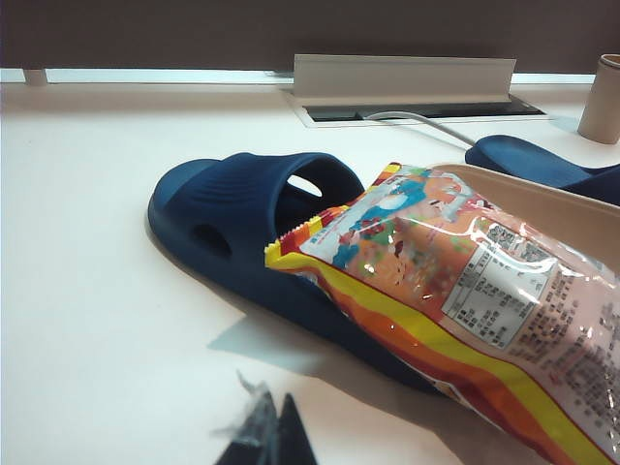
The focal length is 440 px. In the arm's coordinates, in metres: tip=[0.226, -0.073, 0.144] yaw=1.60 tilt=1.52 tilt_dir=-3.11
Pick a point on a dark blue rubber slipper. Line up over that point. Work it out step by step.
Dark blue rubber slipper: pixel (242, 229)
Where the gripper would land: below the picture
Offset right in the picture ~ -0.035 m
Offset up in the picture ~ 0.167 m
Picture right, in the arm's axes = (cos(yaw), sin(yaw)) = (cos(1.60), sin(1.60)) = (-0.029, 1.000)
Picture up, in the arm's axes = (-sin(yaw), cos(yaw)) = (-1.000, -0.029)
Move = offset right * picture right + offset up * picture up = -0.035 * (-0.029, 1.000) + 0.167 * (-1.000, -0.029) = (-0.166, -0.040) m
Goal = tip + move = (0.226, -0.073) + (-0.166, -0.040) = (0.060, -0.113) m
Distance to move = sqrt((-0.166)**2 + (-0.040)**2) = 0.171 m
Lined up before moving (within 0.02 m)? 0.171 >= 0.02, so no
